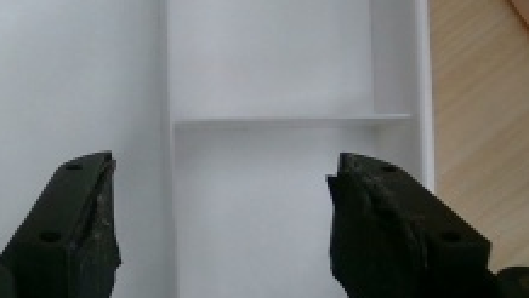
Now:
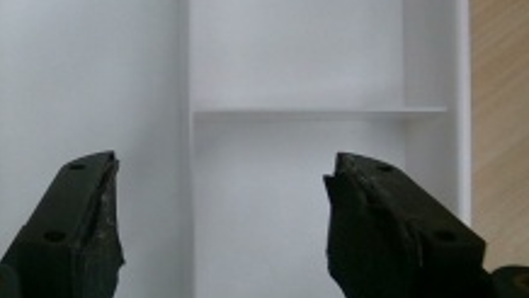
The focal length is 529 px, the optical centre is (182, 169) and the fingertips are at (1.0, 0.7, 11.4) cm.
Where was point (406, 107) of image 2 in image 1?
[376, 114]
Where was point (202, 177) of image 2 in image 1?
[184, 183]
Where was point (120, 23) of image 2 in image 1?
[103, 38]
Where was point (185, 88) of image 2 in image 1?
[166, 99]
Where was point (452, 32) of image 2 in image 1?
[414, 44]
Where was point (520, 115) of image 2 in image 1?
[484, 119]
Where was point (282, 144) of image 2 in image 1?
[261, 151]
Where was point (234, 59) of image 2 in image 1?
[212, 71]
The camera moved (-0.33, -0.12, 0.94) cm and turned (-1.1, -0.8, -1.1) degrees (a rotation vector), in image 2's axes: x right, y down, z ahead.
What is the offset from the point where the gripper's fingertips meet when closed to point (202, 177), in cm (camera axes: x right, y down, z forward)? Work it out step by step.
In image 1: (184, 183)
Lens distortion: small
With the camera's turn undone = (184, 183) rotated by (1.1, 0.8, 1.1) degrees = (191, 173)
Shift in x = 191 - 202 = -11 px
Pixels from centre = 191 - 182 = 9 px
Depth = (focal length · move right - pixels from centre · move ahead) / shift = (529 · (-0.33) - 9 · 0.94) / (-11) = (-174.57 - 8.46) / (-11) = -183.03 / (-11) = 16.6 cm
Right of the camera = (x - centre x) · depth / focal length = (202 - 182) · 16.6 / 529 = 0.6 cm
Down from the camera = (y - centre y) · depth / focal length = (177 - 169) · 16.6 / 529 = 0.3 cm
Offset = (right, down, depth) - fingertips = (0.6, 0.3, 16.6) - (1.0, 0.7, 11.4) = (-0.4, -0.4, 5.2) cm
Between the fingers? no
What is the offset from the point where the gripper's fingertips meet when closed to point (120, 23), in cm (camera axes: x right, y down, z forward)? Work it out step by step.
In image 1: (103, 38)
Lens distortion: small
With the camera's turn undone = (103, 38) rotated by (1.1, 0.8, 1.1) degrees = (113, 26)
Shift in x = 113 - 120 = -7 px, too small to triangulate
Estimated depth ≈ 17.1 cm
Right of the camera = (x - centre x) · depth / focal length = (120 - 182) · 17.1 / 529 = -2.0 cm
Down from the camera = (y - centre y) · depth / focal length = (23 - 169) · 17.1 / 529 = -4.7 cm
Offset = (right, down, depth) - fingertips = (-2.0, -4.7, 17.1) - (1.0, 0.7, 11.4) = (-3.0, -5.4, 5.7) cm
Between the fingers? no
